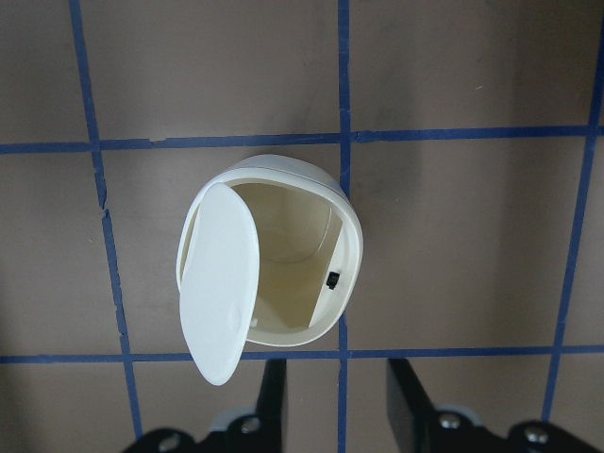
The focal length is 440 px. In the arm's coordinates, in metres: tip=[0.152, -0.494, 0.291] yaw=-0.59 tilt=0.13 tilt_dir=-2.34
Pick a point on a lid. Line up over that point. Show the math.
Lid: at (219, 285)
Spot straight below the gripper: (323, 220)
Error right in the image ≈ -0.065 m
Error up in the image ≈ 0.001 m
Image right, in the arm's axes = (cos(yaw), sin(yaw)) = (cos(-0.59), sin(-0.59)) = (0.831, -0.556)
Image up, in the arm's axes = (-sin(yaw), cos(yaw)) = (0.556, 0.831)
Move = error right * image right + error up * image up = -0.065 * (0.831, -0.556) + 0.001 * (0.556, 0.831) = (-0.053, 0.037) m
New position = tip + move = (0.152, -0.494) + (-0.053, 0.037) = (0.099, -0.457) m
Length of the move = sqrt((-0.053)^2 + 0.037^2) = 0.065 m
Lined up before moving (within 0.02 m)? 0.065 >= 0.02, so no
